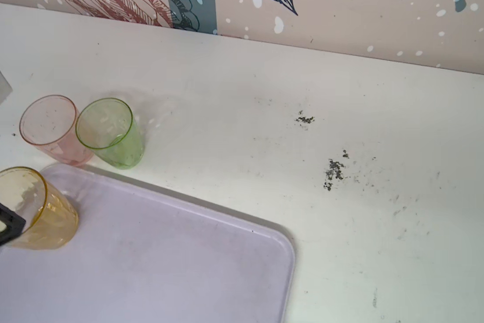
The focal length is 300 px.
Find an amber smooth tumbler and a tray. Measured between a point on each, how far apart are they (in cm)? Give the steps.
Amber smooth tumbler: at (18, 186), depth ≈ 36.4 cm
Tray: at (171, 276), depth ≈ 37.6 cm
Offset across the image ≈ 21.4 cm
Depth offset = 37.6 − 36.4 = 1.2 cm
Distance = √(offset across the image² + depth offset²) = √(21.4² + 1.2²) = 21.4 cm
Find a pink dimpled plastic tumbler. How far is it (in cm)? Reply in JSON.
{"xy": [48, 122], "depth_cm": 42.4}
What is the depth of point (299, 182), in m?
0.42
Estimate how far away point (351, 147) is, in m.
0.44
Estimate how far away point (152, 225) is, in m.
0.40
